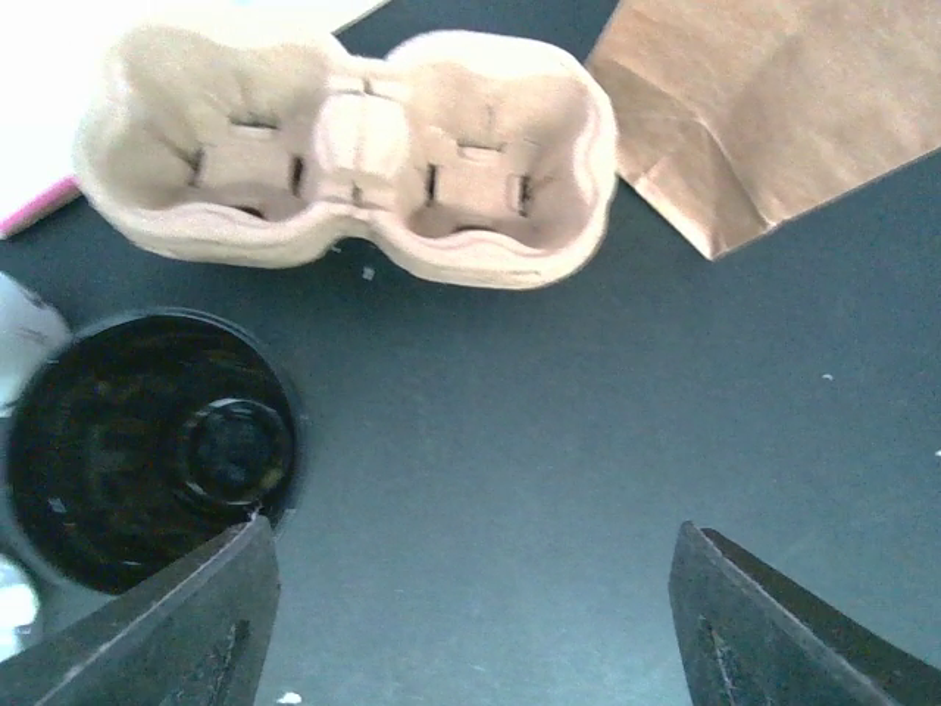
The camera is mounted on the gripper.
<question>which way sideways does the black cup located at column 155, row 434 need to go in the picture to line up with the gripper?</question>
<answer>right</answer>
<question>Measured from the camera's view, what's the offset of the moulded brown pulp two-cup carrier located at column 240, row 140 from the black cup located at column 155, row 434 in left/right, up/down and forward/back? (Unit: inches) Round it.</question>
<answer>right: 1, up: 5, forward: 1</answer>
